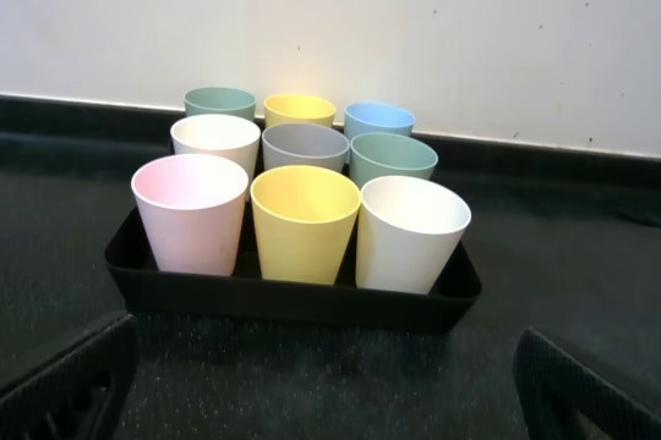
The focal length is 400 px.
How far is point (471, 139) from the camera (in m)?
0.490
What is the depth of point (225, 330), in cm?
27.6
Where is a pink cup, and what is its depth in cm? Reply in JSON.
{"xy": [187, 185], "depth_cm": 29.7}
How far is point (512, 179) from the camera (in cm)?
51.0
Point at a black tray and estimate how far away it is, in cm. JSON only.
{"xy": [239, 295], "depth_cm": 26.7}
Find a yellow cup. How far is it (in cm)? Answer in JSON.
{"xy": [305, 196], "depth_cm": 30.3}
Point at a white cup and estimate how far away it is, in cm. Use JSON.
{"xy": [414, 218], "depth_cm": 30.3}
